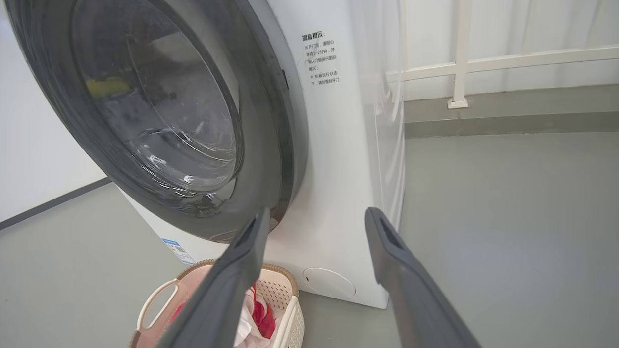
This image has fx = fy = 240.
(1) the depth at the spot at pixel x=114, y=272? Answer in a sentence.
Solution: Measured from the camera, the spot at pixel x=114, y=272 is 72.2 centimeters away.
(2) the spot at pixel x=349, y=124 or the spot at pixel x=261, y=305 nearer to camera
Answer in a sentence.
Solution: Of the two, the spot at pixel x=349, y=124 and the spot at pixel x=261, y=305, the one nearest the camera is the spot at pixel x=349, y=124.
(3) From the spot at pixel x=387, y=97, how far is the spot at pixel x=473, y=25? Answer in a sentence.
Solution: Taking depth into account, the spot at pixel x=387, y=97 and the spot at pixel x=473, y=25 are 71.5 centimeters apart.
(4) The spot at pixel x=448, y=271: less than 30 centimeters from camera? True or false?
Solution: false
